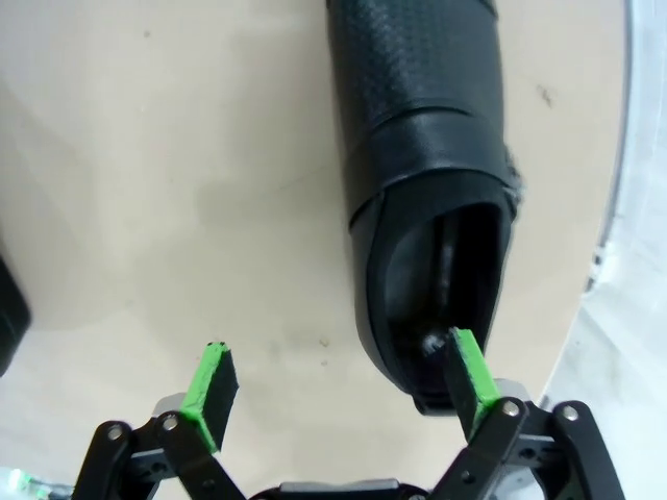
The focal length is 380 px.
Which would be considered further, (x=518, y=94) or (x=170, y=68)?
(x=518, y=94)

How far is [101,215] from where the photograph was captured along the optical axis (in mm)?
206

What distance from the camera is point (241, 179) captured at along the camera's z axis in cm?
20.5

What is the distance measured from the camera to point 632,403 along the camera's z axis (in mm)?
1003

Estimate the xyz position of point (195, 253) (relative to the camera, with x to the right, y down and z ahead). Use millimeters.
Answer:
(-86, -4, 226)

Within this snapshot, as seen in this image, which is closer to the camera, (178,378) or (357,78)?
(357,78)

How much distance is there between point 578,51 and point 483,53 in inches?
4.19

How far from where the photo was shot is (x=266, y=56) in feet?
0.569

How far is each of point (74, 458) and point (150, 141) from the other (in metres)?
0.421

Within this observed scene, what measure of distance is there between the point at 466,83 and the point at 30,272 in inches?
11.97

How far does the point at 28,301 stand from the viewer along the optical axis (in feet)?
0.759

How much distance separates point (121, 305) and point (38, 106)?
0.150 meters

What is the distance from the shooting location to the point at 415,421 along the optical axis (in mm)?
330

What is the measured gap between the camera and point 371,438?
0.338 m

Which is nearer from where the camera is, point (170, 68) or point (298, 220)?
point (170, 68)

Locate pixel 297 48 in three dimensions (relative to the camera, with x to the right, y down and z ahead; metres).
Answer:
(-0.018, -0.109, 0.173)

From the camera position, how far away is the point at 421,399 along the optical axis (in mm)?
164
